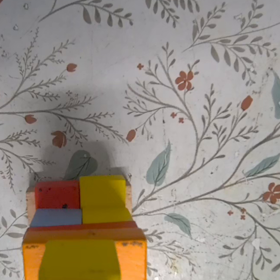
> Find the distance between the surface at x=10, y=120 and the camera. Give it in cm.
19.7 centimetres
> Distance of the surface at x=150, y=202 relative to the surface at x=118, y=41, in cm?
11.1 centimetres
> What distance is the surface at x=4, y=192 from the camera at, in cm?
20.0 centimetres
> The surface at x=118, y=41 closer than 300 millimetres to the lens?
yes
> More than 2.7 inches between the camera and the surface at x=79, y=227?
yes
